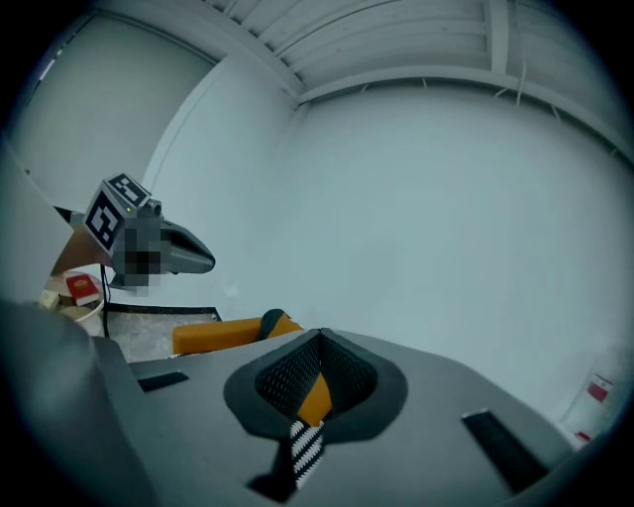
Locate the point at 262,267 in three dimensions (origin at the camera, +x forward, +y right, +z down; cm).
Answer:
(118.9, -47.8, 11.3)

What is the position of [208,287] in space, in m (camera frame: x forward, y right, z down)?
(1.271, -1.107, 0.333)

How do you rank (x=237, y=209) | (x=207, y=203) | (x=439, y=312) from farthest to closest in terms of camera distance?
(x=237, y=209)
(x=207, y=203)
(x=439, y=312)

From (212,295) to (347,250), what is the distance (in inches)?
56.06

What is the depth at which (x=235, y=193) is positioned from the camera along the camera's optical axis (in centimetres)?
122.6

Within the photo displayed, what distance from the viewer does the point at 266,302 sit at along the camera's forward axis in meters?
1.088

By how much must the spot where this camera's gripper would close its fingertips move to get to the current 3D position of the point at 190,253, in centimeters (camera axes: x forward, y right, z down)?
(6.6, -17.5, -5.5)

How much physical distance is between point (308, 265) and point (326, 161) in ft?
2.645

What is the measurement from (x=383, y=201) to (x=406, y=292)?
1.602 feet

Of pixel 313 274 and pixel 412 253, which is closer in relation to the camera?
pixel 412 253

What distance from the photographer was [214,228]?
1.183 metres

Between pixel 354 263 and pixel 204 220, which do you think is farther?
pixel 204 220

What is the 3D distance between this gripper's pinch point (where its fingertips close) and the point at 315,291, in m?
0.800

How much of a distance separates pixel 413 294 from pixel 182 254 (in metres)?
0.773

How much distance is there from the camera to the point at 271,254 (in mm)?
1153

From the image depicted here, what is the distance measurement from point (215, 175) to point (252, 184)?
351 millimetres

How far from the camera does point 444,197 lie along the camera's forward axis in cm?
58.2

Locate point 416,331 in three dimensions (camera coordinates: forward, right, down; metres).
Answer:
(0.556, 0.433, 0.345)

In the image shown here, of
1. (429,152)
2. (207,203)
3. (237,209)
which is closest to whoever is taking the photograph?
(429,152)

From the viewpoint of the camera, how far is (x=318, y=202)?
1.006 m

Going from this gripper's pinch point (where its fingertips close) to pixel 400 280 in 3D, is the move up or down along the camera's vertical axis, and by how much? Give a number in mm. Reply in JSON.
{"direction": "down", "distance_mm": 71}

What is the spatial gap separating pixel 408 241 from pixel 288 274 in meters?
0.769

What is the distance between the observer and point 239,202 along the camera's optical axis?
1.279m

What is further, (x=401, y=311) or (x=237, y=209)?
(x=237, y=209)

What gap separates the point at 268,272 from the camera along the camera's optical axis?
1.133 metres

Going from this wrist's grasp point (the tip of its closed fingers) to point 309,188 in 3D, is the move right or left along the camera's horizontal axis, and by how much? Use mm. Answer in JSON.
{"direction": "left", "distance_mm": 69}

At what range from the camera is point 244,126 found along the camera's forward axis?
103.7 cm
